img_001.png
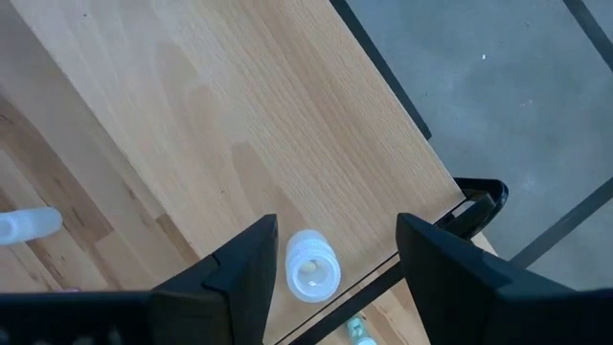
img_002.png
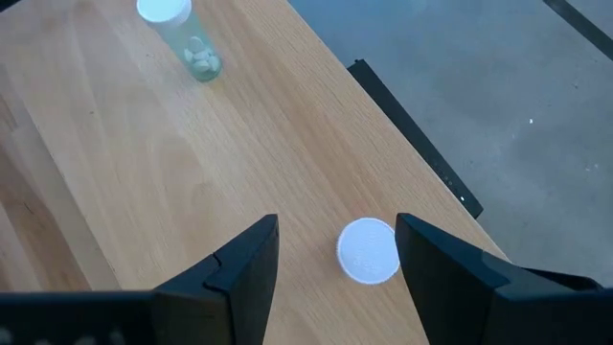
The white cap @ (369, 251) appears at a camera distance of 125 millimeters.
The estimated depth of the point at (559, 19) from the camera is 1296 millimeters.
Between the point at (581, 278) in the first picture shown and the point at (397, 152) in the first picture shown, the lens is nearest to the point at (397, 152) in the first picture shown.
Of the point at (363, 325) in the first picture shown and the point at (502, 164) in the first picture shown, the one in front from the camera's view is the point at (363, 325) in the first picture shown.
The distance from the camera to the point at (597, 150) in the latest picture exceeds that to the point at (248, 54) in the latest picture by 933 millimeters.
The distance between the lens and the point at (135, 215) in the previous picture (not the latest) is 370 millimeters.
